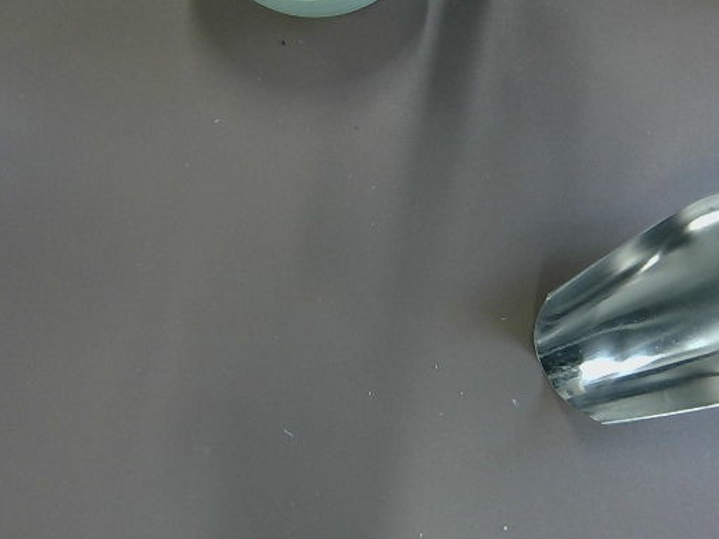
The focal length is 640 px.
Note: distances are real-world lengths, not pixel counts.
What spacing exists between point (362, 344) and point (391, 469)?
0.214 feet

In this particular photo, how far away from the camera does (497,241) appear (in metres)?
0.340

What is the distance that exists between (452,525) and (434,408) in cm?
5.9

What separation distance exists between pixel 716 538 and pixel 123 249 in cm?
34.3

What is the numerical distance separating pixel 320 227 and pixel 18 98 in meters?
0.189

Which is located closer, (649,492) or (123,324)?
(649,492)

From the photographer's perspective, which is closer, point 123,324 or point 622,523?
point 622,523

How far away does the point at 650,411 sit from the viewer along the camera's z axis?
31.0cm

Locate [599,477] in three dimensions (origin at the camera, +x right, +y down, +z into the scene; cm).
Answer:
(12.2, 10.6, 32.2)

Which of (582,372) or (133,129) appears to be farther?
(133,129)

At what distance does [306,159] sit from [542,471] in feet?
0.680

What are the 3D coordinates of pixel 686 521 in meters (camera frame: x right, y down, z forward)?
(0.164, 0.127, 0.316)

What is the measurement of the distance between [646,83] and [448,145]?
0.376 ft

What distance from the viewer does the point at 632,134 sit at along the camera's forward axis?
1.117 ft

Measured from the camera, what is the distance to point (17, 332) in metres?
0.356

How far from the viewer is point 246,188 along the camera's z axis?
0.355 m

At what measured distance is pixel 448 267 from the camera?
1.117 ft

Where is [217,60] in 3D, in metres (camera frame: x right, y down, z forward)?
(-0.080, -0.119, 0.365)

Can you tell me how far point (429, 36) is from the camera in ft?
1.170

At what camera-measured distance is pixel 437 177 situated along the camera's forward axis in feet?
1.137

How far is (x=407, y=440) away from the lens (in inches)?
13.07
